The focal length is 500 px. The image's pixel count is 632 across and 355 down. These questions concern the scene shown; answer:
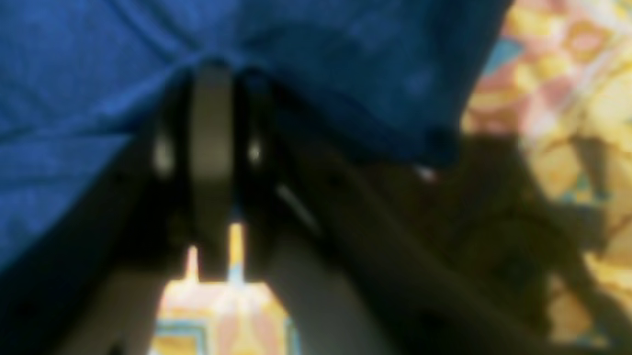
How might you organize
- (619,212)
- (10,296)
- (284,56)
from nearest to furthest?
(10,296)
(284,56)
(619,212)

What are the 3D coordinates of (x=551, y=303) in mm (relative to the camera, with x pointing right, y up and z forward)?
(67, -36, 167)

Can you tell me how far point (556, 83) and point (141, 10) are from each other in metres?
0.12

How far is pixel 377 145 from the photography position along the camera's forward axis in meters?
0.14

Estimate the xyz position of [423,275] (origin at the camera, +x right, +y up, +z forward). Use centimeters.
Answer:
(1.3, -1.2, 6.8)

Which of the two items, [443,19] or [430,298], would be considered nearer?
[430,298]

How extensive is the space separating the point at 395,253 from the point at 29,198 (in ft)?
0.40

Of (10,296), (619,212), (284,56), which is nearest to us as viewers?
(10,296)

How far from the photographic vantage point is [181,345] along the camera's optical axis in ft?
0.57

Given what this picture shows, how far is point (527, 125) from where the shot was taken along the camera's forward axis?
0.16 meters

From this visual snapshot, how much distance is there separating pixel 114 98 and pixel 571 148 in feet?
0.45

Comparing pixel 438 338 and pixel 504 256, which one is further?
pixel 504 256

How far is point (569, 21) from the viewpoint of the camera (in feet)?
0.53

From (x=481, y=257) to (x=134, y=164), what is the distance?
0.12 metres

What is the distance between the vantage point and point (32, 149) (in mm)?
143

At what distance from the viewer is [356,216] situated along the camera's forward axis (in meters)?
0.08

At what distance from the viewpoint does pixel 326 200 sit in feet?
0.26

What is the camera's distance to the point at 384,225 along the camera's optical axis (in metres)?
0.08

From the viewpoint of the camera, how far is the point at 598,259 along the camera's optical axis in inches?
6.51

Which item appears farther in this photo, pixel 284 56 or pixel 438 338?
pixel 284 56

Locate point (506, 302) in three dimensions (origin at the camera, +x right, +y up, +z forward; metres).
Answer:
(0.055, -0.037, 0.167)

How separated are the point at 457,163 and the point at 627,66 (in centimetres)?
5.5

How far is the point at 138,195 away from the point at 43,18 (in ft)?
0.33
